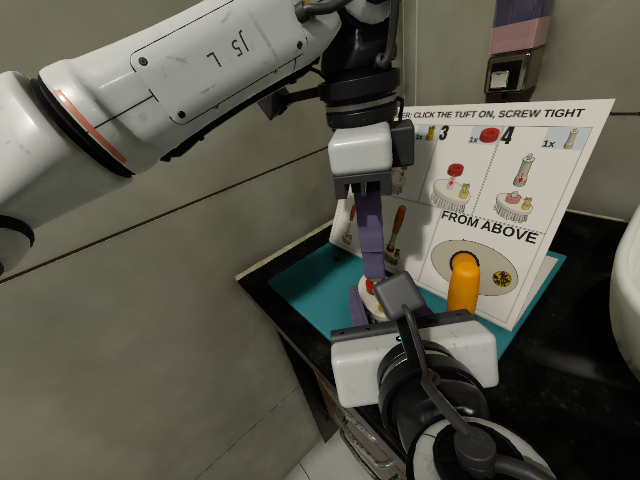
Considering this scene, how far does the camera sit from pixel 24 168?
127 mm

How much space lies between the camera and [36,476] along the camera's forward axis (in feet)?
1.305

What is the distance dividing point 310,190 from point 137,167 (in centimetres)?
40.0

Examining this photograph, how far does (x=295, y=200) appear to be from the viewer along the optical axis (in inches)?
20.93

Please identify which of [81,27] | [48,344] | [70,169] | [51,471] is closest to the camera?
[70,169]

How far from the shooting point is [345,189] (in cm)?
21.6

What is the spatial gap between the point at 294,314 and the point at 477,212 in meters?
0.289

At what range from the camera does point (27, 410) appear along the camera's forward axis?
0.363 meters

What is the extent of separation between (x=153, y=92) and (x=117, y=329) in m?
0.398

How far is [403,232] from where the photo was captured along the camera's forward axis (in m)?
0.407

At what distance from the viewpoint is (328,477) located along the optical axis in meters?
0.858

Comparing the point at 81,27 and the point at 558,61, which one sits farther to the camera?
the point at 558,61

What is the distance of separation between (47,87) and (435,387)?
0.251 meters

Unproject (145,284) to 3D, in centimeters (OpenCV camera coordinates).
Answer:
(-26.9, 6.9, 40.6)

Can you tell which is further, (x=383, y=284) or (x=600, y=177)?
(x=600, y=177)

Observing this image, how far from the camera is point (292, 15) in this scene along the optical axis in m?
0.164

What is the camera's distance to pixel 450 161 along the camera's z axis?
35.5cm

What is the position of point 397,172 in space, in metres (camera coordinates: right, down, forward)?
(0.122, -0.106, 0.415)

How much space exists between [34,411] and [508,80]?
848 millimetres

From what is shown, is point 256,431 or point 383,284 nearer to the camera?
point 383,284

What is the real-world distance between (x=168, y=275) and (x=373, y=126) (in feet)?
1.265

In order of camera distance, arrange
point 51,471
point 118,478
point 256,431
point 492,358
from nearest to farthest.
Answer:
1. point 492,358
2. point 51,471
3. point 118,478
4. point 256,431

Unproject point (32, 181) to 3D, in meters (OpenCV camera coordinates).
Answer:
(-0.142, -0.029, 0.130)
